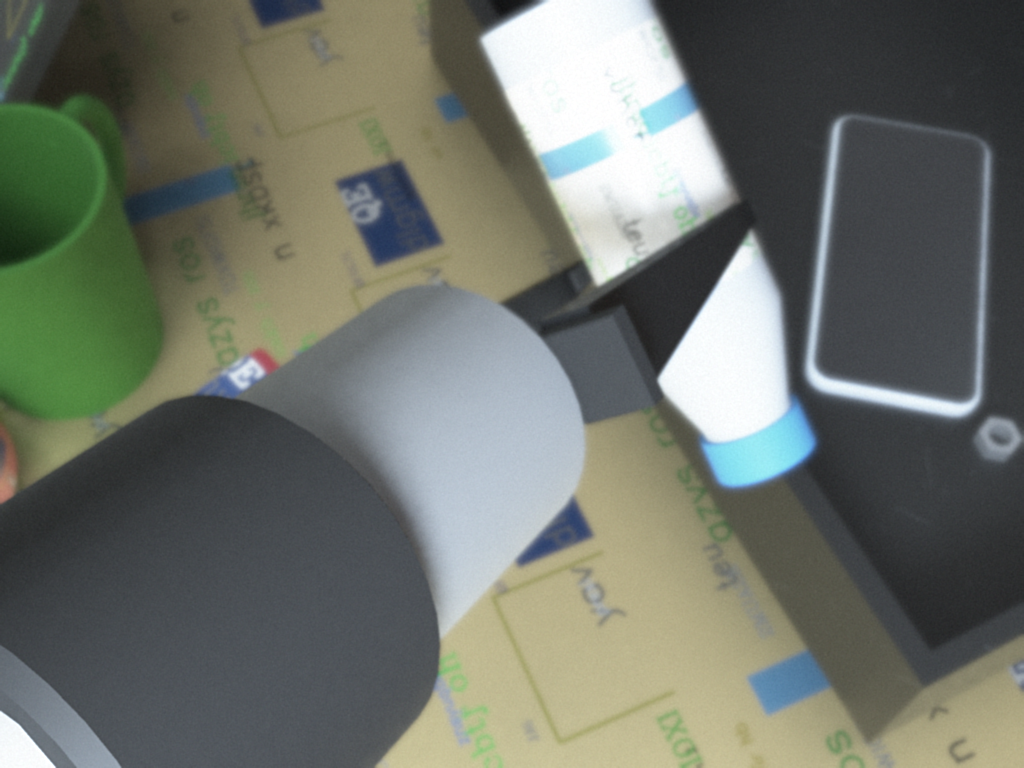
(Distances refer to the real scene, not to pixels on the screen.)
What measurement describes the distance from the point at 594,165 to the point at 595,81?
21 mm

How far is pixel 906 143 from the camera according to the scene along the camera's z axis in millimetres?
663

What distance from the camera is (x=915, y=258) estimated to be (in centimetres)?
62.9

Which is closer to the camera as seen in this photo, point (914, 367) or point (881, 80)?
point (914, 367)

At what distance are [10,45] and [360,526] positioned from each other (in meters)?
0.46

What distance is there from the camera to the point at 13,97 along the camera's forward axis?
1.888ft

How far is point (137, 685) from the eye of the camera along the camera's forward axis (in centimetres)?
17.3

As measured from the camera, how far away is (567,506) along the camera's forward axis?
0.57 metres

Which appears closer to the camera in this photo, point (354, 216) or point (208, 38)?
point (354, 216)

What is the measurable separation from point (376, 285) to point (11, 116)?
17.6cm

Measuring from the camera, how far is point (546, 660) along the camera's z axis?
540 mm

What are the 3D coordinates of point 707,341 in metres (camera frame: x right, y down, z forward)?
(0.052, -0.011, 0.355)

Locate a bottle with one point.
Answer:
(643, 196)

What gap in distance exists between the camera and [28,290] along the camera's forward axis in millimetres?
502

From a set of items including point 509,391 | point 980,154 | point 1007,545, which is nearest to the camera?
point 509,391

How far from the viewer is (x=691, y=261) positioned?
1.019 feet

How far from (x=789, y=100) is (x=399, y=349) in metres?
0.48

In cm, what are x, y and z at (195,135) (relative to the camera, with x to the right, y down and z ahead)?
(-15.8, -12.4, 66.7)

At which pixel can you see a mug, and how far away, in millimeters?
(79, 288), 518 millimeters
